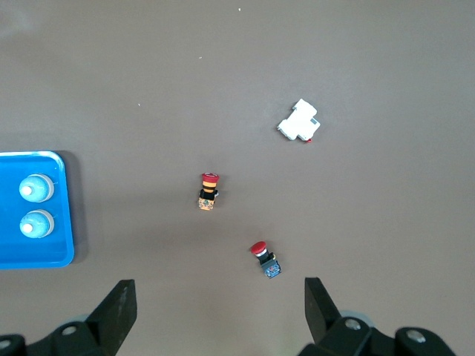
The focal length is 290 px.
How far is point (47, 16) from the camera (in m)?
0.605
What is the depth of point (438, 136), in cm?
62.4
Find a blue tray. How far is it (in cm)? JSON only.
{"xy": [53, 250], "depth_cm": 66.8}
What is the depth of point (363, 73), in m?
0.610
